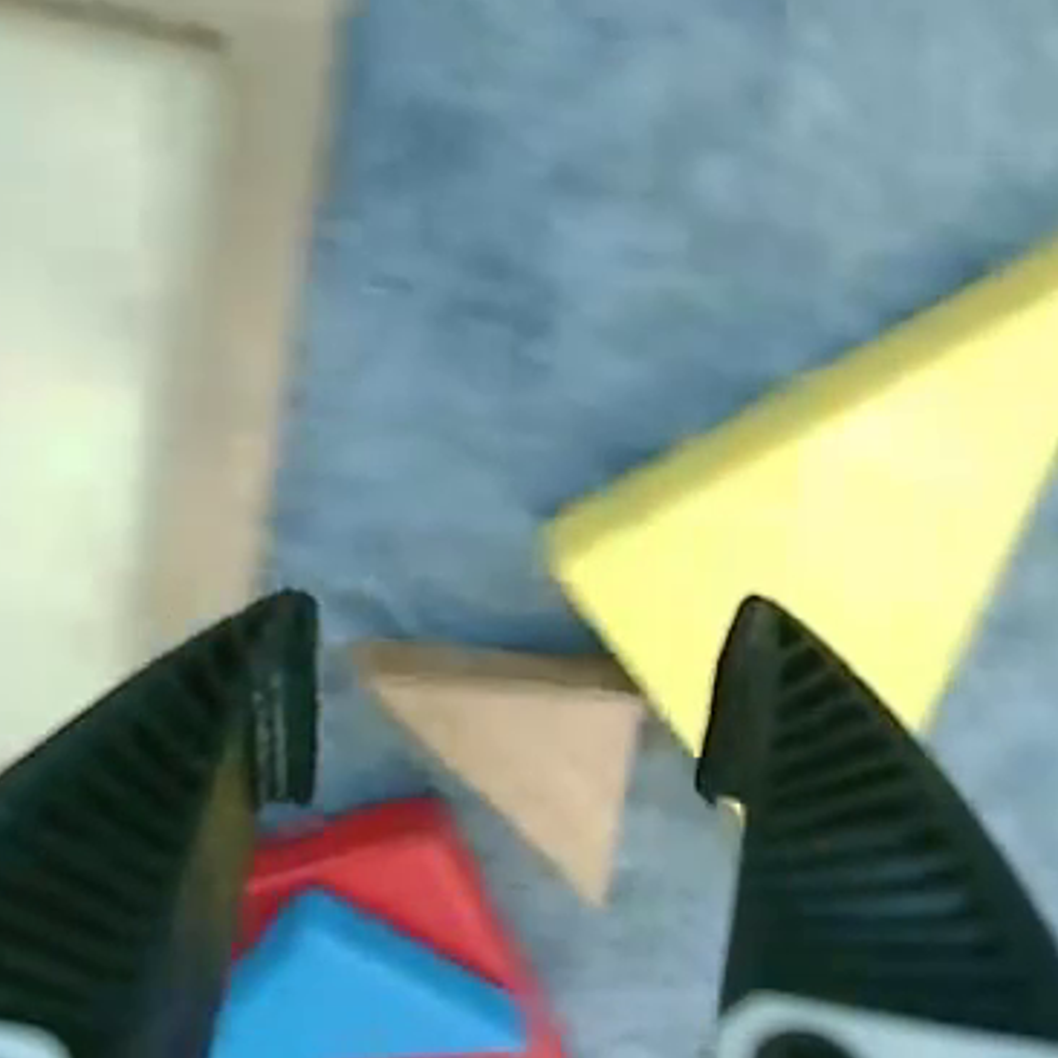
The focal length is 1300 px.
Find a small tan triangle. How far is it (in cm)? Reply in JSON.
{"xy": [521, 750], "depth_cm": 15.7}
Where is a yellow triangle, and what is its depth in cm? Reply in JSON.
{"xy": [862, 492], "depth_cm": 14.0}
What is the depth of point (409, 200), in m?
0.134
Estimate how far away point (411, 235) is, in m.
0.136
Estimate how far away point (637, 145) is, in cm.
13.0
